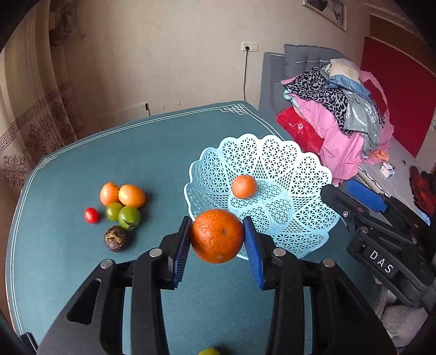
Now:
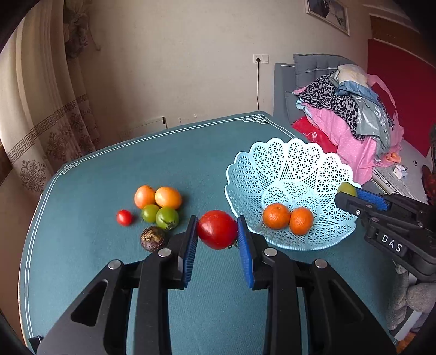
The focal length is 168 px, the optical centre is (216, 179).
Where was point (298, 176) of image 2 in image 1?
[272, 175]
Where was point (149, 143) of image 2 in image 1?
[123, 134]
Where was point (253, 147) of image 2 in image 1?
[222, 143]
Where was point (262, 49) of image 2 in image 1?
[252, 38]
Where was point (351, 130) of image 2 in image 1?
[339, 124]
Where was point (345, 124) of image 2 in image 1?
[333, 118]
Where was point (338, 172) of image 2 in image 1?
[316, 174]
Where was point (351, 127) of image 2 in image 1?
[339, 121]
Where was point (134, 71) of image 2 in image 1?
[118, 57]
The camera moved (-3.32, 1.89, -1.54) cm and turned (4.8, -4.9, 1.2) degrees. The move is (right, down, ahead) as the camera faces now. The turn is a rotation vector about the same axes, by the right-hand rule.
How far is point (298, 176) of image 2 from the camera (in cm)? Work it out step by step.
Same point in image 1: (272, 175)
Lens distortion: too large to triangulate
Depth ~ 28.9 cm
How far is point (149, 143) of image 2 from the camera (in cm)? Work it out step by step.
Same point in image 1: (123, 134)
Lens distortion: too large to triangulate
Depth ~ 44.5 cm
